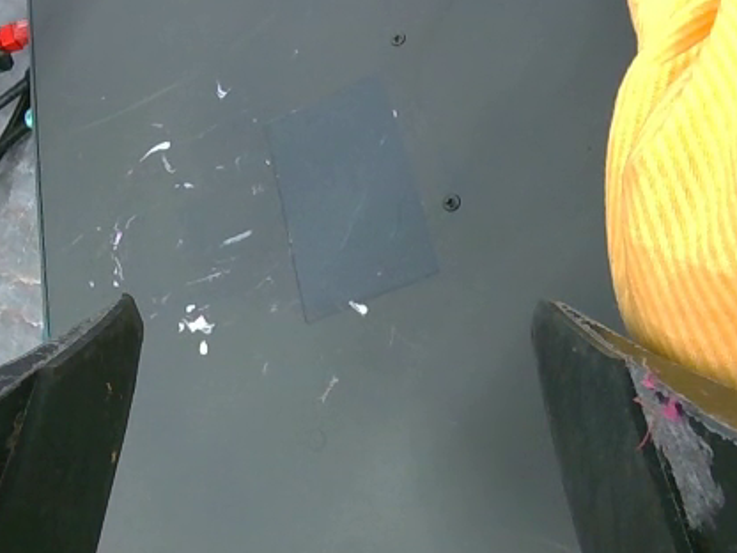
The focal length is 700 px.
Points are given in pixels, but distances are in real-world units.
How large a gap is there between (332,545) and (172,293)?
0.112 metres

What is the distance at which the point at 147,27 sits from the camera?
1.010 feet

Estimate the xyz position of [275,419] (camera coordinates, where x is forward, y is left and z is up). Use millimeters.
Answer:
(238, 32, -48)

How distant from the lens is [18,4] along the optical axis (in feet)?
1.422

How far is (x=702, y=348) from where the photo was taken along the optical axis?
0.381 feet

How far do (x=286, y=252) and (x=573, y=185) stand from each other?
10.2cm

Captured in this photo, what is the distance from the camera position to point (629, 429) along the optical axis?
10.4 centimetres

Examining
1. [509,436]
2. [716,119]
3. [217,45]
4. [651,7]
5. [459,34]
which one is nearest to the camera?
[716,119]

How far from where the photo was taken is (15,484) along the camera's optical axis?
93mm

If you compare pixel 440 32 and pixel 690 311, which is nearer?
pixel 690 311

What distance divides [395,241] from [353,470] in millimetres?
74

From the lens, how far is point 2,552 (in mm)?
91

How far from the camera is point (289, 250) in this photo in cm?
25.0

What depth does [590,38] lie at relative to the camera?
0.703 feet

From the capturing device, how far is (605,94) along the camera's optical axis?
209mm

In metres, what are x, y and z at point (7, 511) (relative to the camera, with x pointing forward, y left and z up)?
(0.092, 0.048, -0.031)

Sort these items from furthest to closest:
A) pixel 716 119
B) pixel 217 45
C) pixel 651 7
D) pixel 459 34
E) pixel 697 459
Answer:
pixel 217 45 → pixel 459 34 → pixel 651 7 → pixel 716 119 → pixel 697 459

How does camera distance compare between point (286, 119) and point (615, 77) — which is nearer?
point (615, 77)

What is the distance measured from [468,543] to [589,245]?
0.092 m

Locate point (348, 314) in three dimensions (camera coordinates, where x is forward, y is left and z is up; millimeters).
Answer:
(234, 7, -12)

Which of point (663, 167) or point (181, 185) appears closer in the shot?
point (663, 167)

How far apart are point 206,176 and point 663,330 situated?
197mm

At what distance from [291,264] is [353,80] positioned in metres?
0.072
